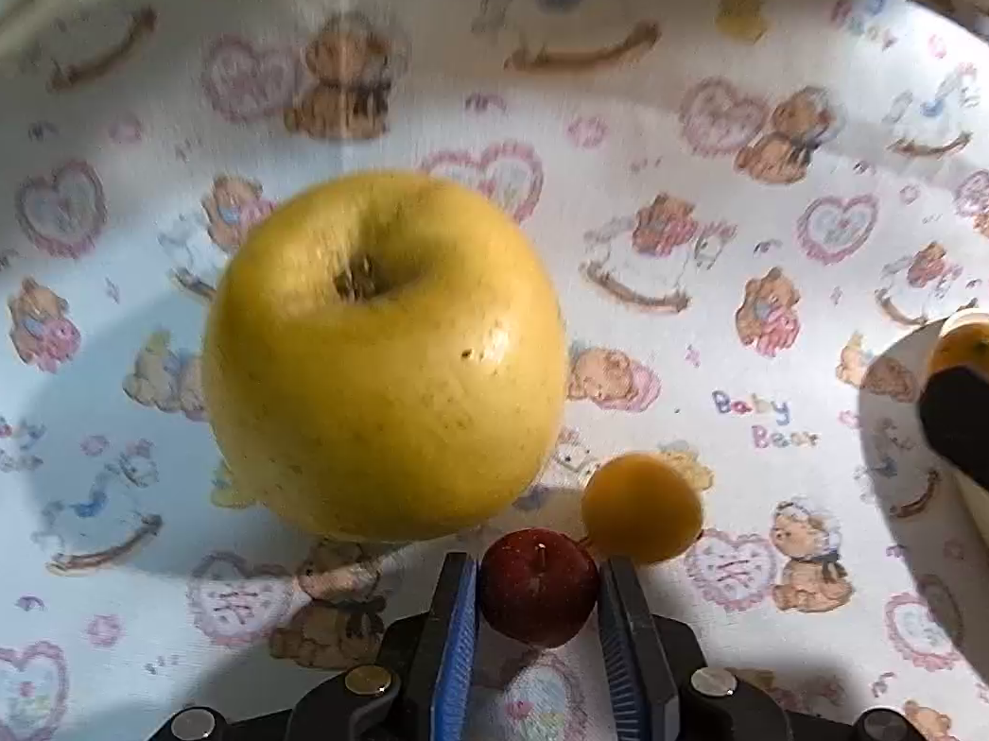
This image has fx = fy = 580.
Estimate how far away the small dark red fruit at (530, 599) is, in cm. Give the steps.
True span ≈ 2.5 cm
Edge pixels: (511, 639), (562, 533)
Apparent span = √((562 − 511)² + (639 − 533)²) = 118 px
Depth = focal length × true span / apparent span = 580 × 2.5 / 118 = 12.3 cm
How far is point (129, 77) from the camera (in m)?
0.106
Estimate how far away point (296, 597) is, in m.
0.130
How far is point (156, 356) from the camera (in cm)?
16.1
